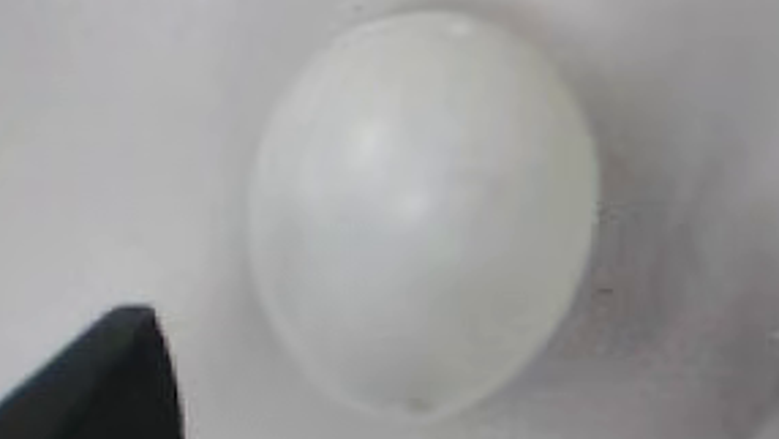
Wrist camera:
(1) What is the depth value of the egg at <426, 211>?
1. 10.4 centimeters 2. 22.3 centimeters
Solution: 2
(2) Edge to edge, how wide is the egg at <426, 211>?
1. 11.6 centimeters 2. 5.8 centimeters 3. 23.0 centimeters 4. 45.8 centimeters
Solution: 2
